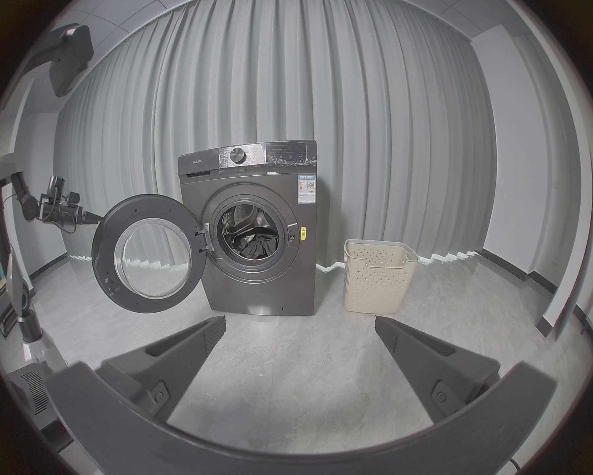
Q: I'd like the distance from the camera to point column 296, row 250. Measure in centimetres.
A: That's 67.7 cm.
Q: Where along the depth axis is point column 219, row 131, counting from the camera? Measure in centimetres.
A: About 93.4 cm.
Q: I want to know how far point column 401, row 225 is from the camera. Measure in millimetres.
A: Approximately 1183 mm.
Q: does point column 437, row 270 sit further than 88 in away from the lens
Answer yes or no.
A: No.
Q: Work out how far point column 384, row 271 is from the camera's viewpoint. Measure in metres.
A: It's 0.703 m away.
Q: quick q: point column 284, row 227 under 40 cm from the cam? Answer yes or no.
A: No.
